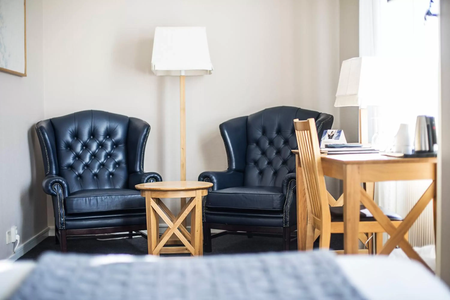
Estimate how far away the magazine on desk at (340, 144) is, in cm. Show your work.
Endpoints: (319, 150), (379, 151)
Physical span ≈ 37.1 cm
Span in pixels = √((379 - 319)² + (151 - 150)²) = 60 px
Focal length ≈ 420 px
Depth = focal length × physical span / span in pixels = 420 × 37.1 / 60 = 259.7 cm
